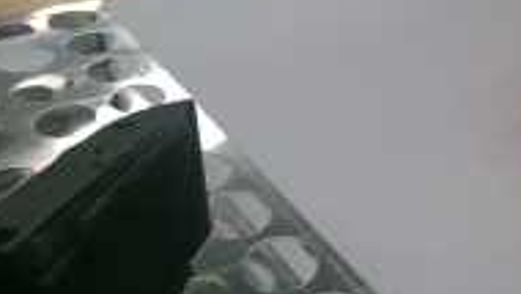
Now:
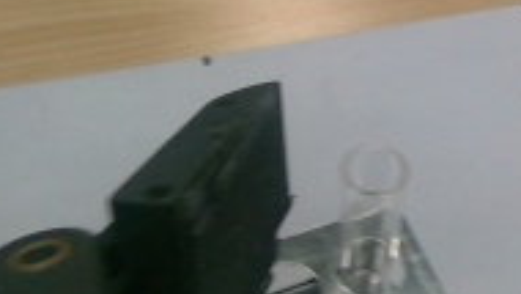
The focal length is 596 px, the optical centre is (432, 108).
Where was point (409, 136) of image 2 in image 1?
[167, 42]
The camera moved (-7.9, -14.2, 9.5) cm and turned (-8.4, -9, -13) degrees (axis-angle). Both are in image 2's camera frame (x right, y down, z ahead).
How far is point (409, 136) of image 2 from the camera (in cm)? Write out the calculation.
In image 1: (167, 42)
Lens distortion: small
Without the rotation = (167, 42) rotated by (8.4, 9, 13) degrees = (296, -89)
Disparity in y = -89 − 136 = -225 px
Pixels from centre = -89 − 108 = -197 px
Depth = (focal length × move down − pixels from centre × move ahead) ÷ disparity = (596 × (-14.2) − (-197) × 9.5) ÷ (-225) = (-8463.2 − (-1871.5)) ÷ (-225) = -6591.7 ÷ (-225) = 29.3 cm
